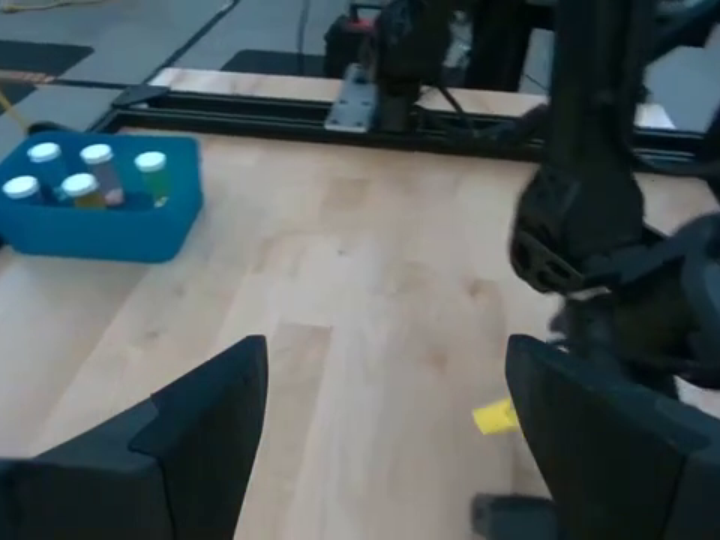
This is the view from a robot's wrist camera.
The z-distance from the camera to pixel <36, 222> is 425 millimeters.
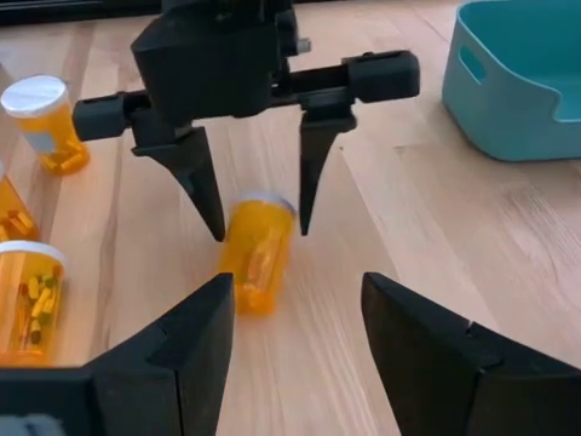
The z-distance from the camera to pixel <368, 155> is 341 millimeters.
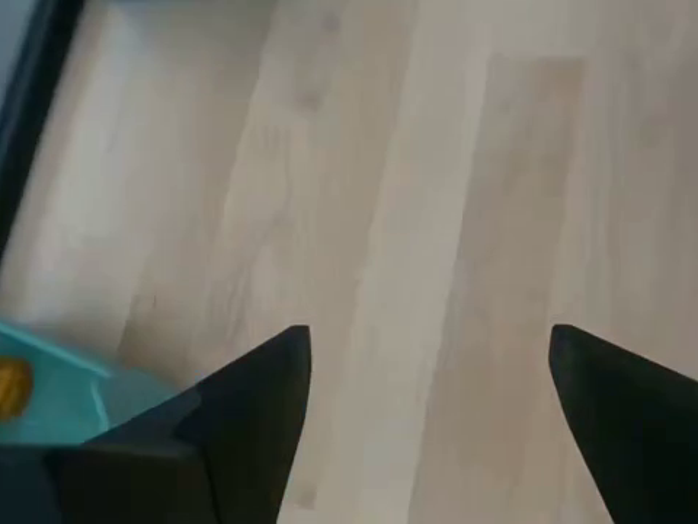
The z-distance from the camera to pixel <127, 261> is 300 millimeters.
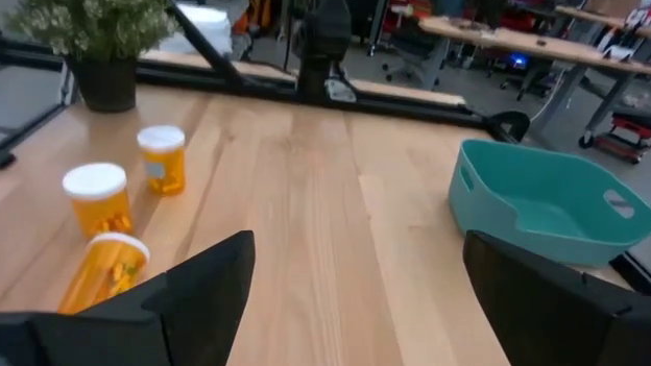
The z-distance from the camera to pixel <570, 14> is 3090 millimeters.
